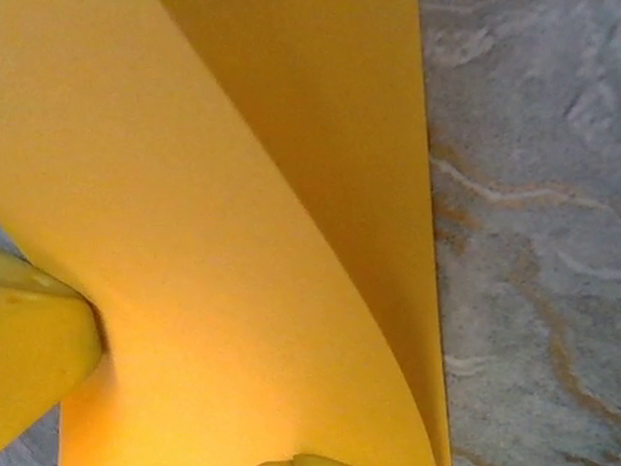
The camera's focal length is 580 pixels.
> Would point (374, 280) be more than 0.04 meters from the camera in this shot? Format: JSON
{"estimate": true}
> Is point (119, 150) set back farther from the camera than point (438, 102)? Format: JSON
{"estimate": true}
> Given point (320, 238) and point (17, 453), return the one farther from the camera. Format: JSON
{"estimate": "point (17, 453)"}
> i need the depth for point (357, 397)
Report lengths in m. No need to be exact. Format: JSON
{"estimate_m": 0.08}
